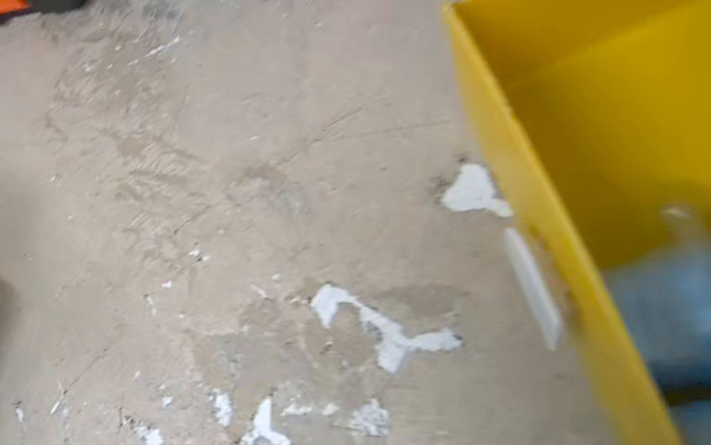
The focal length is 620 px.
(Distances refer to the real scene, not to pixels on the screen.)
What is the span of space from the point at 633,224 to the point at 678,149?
0.031 metres

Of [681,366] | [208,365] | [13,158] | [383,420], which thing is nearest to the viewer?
[681,366]

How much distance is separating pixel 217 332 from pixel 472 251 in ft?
0.370

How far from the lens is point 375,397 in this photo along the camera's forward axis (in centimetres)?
25.6

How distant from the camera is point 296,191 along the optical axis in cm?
30.0

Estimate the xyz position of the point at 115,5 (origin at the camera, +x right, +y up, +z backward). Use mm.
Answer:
(-155, 132, -383)

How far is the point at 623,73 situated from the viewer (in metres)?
0.283

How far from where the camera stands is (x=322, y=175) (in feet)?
0.985

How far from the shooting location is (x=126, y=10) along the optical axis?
37.8 cm

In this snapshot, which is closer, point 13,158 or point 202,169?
point 202,169

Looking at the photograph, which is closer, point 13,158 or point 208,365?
point 208,365

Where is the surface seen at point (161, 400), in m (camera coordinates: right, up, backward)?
(-0.089, -0.077, -0.272)

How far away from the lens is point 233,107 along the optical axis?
0.328 meters

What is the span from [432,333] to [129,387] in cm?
13.9

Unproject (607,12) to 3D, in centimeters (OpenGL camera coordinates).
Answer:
(8.9, 7.3, -27.4)

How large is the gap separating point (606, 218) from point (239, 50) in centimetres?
19.3

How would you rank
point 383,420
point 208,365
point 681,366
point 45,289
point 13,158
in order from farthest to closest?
point 13,158 > point 45,289 > point 208,365 > point 383,420 > point 681,366

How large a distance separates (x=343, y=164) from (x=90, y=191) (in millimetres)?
144

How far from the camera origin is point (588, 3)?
266mm

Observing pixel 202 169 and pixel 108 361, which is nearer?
pixel 108 361

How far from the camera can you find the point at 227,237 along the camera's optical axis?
0.298 metres

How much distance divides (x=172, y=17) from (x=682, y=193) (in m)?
0.266

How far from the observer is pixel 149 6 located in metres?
0.375
